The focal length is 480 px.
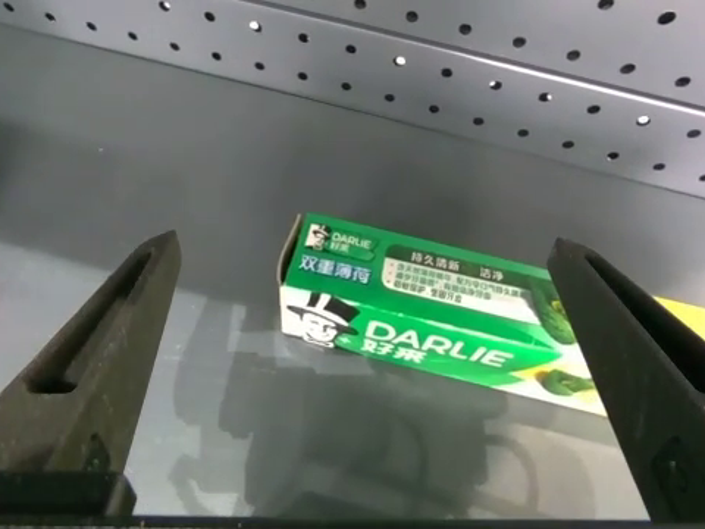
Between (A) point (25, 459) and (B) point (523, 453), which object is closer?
(A) point (25, 459)

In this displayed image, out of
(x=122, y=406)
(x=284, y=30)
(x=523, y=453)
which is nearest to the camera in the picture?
(x=122, y=406)

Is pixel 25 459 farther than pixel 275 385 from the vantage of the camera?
No

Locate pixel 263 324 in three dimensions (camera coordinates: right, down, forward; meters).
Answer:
(-0.039, 0.026, 0.205)

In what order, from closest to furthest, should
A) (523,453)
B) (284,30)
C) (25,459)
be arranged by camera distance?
(25,459)
(523,453)
(284,30)

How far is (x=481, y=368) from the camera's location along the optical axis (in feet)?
0.602

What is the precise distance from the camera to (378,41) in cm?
22.8

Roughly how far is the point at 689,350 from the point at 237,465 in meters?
0.153

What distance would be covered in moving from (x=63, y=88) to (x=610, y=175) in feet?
0.980

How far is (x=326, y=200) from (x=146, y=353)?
0.493 feet

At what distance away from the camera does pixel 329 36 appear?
0.230 meters

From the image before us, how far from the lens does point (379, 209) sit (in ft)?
0.782

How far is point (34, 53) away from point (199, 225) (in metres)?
0.150

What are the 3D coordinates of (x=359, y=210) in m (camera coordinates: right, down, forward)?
(0.003, -0.026, 0.236)

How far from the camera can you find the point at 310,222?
0.176 metres

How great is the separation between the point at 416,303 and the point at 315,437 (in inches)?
2.75

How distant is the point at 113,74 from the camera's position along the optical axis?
0.847 feet

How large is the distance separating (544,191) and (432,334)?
12.8 cm

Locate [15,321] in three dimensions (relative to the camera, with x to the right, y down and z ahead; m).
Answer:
(-0.141, 0.024, 0.193)

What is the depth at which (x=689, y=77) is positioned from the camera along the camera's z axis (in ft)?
0.684

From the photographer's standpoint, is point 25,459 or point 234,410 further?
point 234,410

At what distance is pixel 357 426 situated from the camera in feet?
0.626

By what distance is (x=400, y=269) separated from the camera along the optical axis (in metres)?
0.169
